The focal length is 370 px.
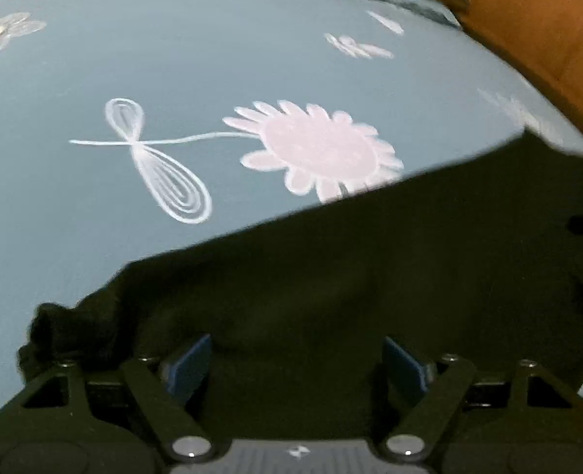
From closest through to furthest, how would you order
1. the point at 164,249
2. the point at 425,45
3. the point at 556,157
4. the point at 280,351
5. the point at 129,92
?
the point at 280,351
the point at 164,249
the point at 129,92
the point at 556,157
the point at 425,45

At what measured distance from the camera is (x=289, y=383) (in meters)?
0.146

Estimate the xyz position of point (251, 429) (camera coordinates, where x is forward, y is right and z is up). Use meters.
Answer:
(0.128, -0.016, -0.075)

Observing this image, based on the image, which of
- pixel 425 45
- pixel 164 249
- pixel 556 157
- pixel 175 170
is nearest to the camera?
pixel 164 249

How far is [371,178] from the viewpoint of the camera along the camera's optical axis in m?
0.274

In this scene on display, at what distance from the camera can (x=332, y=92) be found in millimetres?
355

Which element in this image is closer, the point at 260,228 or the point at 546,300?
the point at 260,228

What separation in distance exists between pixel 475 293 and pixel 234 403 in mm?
168

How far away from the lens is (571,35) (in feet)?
2.247

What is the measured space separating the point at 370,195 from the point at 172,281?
0.140 m

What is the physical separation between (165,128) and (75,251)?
0.119m

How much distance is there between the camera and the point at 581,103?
27.58 inches

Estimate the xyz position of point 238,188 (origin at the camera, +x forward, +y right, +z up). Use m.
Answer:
(0.226, -0.033, 0.030)

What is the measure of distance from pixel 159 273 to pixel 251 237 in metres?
0.053

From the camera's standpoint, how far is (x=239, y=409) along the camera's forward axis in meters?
0.132

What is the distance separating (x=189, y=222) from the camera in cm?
19.8

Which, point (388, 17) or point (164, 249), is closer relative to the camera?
point (164, 249)

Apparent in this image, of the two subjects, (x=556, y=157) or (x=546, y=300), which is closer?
(x=546, y=300)

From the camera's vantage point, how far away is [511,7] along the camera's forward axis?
33.30 inches

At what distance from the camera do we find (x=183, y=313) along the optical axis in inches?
5.76

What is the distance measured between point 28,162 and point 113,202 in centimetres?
7.8

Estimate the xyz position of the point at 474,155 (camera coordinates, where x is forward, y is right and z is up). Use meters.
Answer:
(0.335, 0.188, 0.085)

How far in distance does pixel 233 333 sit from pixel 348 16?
2.228 feet
